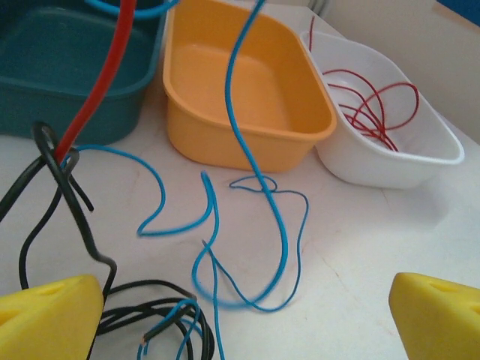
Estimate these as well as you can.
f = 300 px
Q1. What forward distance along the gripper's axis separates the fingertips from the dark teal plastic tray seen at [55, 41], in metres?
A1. Approximately 0.286 metres

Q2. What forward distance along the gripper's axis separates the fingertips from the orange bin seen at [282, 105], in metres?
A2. Approximately 0.307 metres

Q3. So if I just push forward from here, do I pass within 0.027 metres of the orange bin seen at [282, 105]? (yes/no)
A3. No

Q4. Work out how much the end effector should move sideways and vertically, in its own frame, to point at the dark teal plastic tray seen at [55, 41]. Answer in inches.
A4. 8.2 inches to the left / 2.7 inches up

